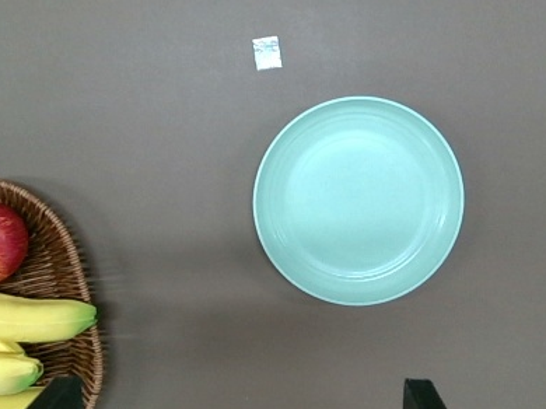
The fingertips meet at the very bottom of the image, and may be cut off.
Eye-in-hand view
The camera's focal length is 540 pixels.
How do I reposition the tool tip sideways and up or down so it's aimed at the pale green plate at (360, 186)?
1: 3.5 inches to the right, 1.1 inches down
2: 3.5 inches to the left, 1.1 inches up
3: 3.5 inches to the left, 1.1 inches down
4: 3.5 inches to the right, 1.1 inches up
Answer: 4
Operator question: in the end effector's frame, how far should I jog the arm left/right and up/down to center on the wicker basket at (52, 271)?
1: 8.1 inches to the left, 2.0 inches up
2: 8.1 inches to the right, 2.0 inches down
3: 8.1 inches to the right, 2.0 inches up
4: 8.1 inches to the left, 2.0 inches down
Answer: 4
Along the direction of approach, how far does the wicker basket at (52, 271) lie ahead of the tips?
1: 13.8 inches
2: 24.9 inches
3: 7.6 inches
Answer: 1
